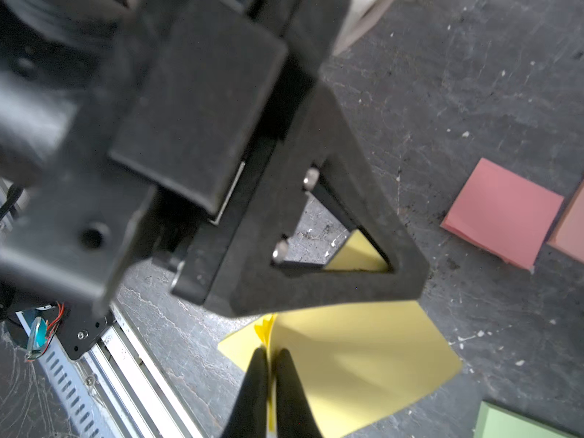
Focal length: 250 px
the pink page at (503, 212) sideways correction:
0.220 m right
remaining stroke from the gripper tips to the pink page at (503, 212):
0.155 m
